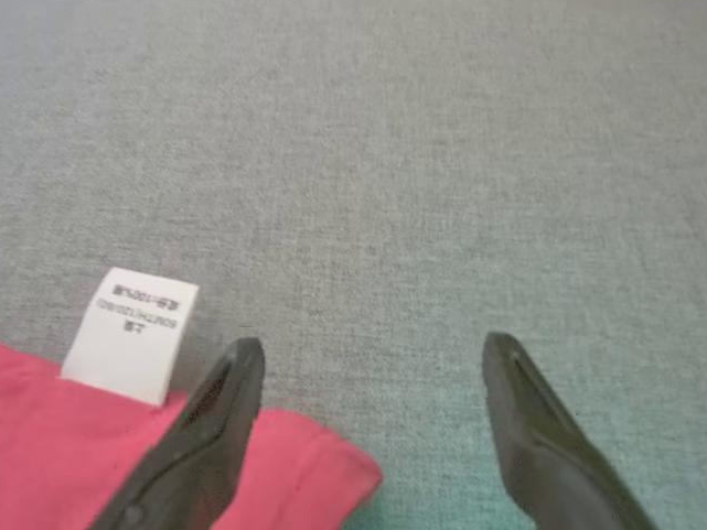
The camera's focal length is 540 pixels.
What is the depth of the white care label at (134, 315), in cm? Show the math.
Physical size ≈ 3.1 cm
Edge pixels: (111, 391), (147, 274)
Apparent size = sqrt((147 - 111)^2 + (391 - 274)^2) = 122 px
Distance from the camera = focal length * physical size / apparent size = 540 * 3.1 / 122 = 13.7 cm
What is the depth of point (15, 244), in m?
0.170
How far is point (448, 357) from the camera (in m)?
0.150
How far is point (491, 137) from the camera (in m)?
0.191
